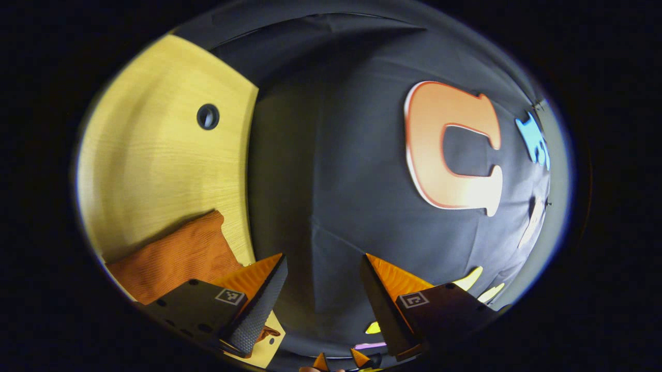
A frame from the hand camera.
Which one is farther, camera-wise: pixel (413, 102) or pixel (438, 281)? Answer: Pixel (438, 281).
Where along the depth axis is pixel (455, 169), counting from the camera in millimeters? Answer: 223 millimetres.
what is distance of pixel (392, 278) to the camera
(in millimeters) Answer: 95 millimetres.
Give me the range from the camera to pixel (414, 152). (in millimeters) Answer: 225 millimetres.
